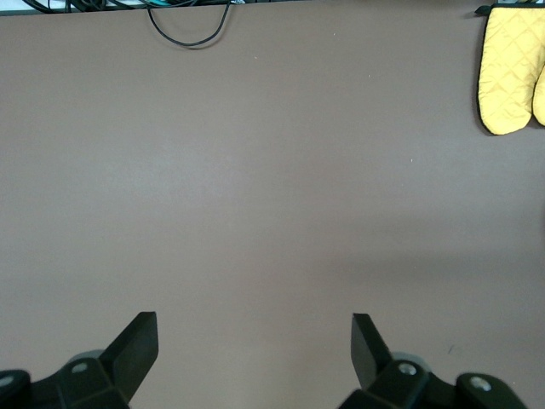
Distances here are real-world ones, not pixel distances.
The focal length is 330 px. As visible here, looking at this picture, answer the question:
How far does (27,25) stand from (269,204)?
582 mm

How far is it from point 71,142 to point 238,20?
40.3 centimetres

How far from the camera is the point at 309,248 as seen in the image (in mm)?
640

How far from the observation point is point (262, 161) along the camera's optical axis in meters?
0.635

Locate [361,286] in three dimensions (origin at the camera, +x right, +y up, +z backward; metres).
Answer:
(0.168, -0.153, -0.641)

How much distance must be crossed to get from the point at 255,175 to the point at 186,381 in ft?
1.422

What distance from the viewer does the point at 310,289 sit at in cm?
64.3

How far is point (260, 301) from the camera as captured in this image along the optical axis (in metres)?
0.647

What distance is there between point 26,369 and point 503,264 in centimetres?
97.1

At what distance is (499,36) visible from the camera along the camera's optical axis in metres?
0.600

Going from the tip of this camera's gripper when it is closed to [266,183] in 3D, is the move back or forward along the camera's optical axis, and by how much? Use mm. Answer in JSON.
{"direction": "forward", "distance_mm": 472}

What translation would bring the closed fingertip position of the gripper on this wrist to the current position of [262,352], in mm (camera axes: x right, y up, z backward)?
(-14, -223, -487)

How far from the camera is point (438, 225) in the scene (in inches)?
24.92

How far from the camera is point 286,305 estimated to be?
646mm

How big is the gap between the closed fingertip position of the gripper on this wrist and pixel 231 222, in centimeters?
48.4

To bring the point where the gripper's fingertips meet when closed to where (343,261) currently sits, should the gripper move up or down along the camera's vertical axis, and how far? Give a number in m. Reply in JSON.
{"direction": "down", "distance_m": 0.040}

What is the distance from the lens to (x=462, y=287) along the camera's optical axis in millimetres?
637

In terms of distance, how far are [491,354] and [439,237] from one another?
25.5 centimetres

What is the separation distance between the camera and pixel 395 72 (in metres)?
0.623

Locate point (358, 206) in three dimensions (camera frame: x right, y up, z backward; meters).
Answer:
(0.161, 0.003, -0.634)

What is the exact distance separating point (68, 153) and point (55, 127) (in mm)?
57

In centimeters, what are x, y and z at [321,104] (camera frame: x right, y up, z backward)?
(8.8, 19.8, -62.9)
